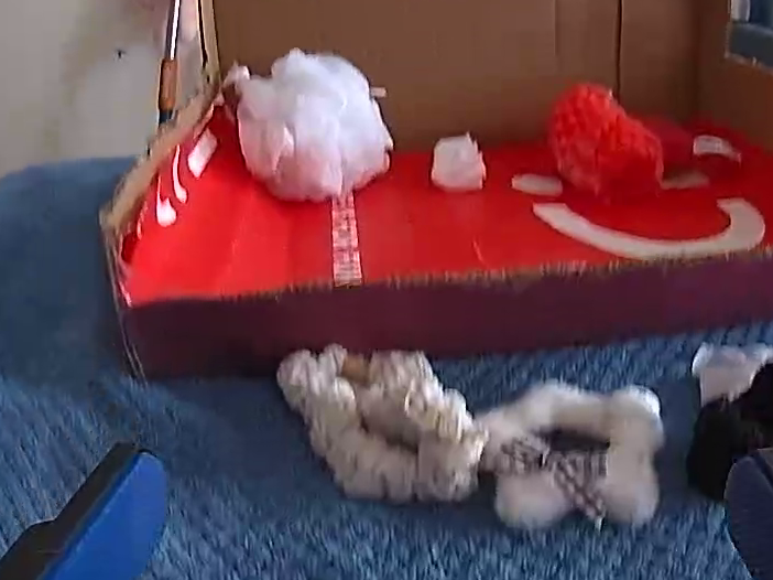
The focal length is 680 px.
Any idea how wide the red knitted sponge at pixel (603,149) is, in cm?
5.5 cm
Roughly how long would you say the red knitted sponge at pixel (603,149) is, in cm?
7.7 cm
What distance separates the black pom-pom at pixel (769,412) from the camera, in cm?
17.5 cm
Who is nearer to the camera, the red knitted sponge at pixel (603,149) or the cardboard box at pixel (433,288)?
the cardboard box
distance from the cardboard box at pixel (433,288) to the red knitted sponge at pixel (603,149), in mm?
195 mm
